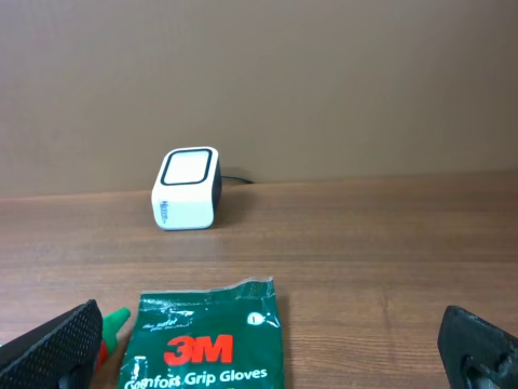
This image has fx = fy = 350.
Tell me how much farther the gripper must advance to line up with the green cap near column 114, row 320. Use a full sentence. Along the gripper's pointing direction, the green cap near column 114, row 320 lies ahead of the fingertips by 17.6 cm.
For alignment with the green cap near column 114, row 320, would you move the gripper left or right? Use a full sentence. Measured against the claw, the green cap near column 114, row 320 lies left.
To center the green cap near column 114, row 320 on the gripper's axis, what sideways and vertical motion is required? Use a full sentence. In gripper coordinates, pointing the fingers straight at the green cap near column 114, row 320 calls for a shift of 14.8 cm left and 17.4 cm down.
